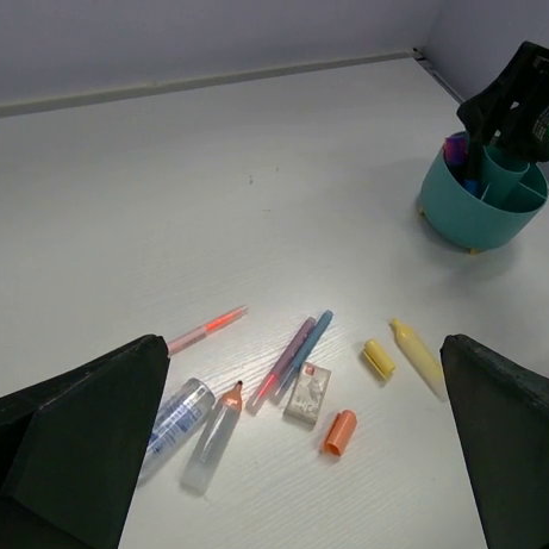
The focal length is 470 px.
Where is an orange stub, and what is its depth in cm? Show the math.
Position in the image: (343, 428)
Opposite edges: (330, 453), (351, 411)
Size in pixels = sqrt((351 - 330)^2 + (453 - 411)^2) = 47 px
True size ≈ 4.2 cm
Distance from the camera = focal length * true size / size in pixels = 470 * 4.2 / 47 = 42.0 cm
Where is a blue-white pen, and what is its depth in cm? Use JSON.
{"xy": [322, 324], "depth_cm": 49.8}
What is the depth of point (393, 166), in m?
0.69
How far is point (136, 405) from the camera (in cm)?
12.7
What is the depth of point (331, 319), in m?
0.51
